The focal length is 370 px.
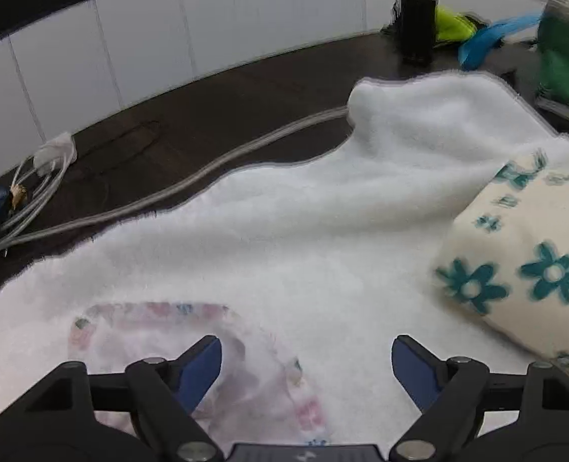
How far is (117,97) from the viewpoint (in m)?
1.674

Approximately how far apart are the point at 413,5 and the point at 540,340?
1.777 feet

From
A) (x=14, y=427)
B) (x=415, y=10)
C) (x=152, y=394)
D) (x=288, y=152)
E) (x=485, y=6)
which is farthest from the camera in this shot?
(x=485, y=6)

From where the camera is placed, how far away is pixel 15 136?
1.433 m

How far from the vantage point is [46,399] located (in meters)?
0.069

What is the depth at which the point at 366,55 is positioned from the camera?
571 mm

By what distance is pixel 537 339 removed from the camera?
0.460 feet

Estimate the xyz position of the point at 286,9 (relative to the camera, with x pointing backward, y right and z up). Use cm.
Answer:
(-193.8, -1.0, 130.8)

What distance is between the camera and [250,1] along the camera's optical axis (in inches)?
70.58

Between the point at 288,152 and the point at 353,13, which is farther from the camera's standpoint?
the point at 353,13

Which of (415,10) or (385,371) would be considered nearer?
(385,371)

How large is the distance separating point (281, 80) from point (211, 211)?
0.335m

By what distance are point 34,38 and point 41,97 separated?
29.7 centimetres

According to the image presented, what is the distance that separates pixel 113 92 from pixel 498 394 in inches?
77.15

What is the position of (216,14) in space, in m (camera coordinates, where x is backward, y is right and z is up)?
(-1.736, -0.373, 1.151)

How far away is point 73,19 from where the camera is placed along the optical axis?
4.337 ft

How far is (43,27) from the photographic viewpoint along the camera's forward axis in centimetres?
125.2

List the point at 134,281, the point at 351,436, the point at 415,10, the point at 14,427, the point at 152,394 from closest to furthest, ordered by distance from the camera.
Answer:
the point at 14,427, the point at 152,394, the point at 351,436, the point at 134,281, the point at 415,10

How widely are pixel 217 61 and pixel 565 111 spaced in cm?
186.2

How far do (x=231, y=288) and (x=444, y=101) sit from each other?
0.222 metres

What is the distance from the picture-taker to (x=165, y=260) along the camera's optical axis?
9.14 inches

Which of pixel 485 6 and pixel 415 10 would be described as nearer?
pixel 415 10

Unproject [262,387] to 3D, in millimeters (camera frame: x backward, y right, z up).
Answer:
(-149, -10, -66)
